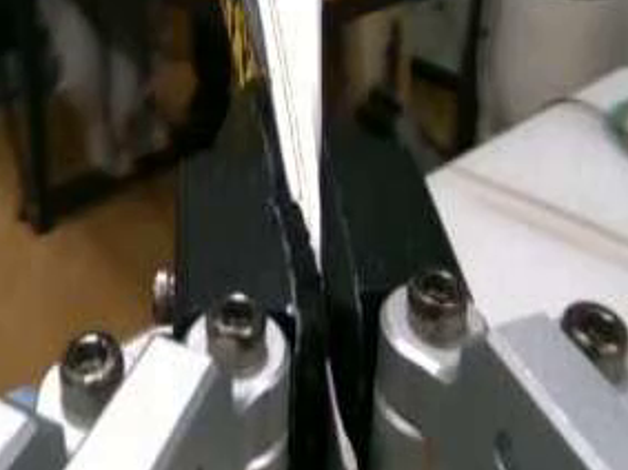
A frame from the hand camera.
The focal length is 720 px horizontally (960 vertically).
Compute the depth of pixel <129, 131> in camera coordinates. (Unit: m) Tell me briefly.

Maybe 2.09 m.

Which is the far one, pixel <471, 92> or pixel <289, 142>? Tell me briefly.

The farther one is pixel <471, 92>.

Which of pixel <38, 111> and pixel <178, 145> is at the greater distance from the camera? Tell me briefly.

I'd go with pixel <178, 145>.

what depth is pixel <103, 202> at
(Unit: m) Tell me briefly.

Depth: 2.19 m.

